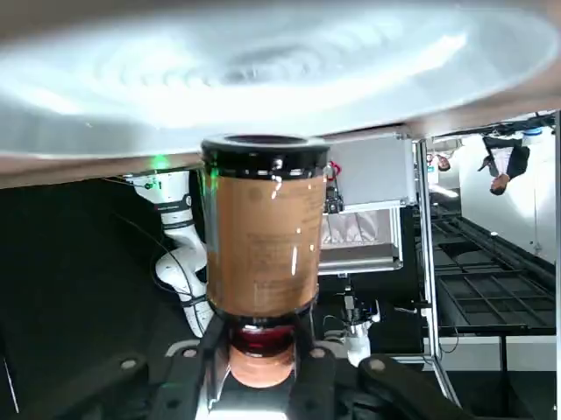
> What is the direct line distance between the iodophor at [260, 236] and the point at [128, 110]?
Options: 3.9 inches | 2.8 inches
3.9 inches
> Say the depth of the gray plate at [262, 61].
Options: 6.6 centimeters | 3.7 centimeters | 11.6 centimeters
11.6 centimeters
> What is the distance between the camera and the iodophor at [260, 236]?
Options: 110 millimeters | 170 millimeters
110 millimeters
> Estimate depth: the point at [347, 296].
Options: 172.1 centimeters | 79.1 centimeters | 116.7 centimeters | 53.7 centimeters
116.7 centimeters
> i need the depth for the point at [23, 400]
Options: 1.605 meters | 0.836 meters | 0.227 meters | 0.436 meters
0.836 meters
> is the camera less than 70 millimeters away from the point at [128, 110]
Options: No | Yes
No
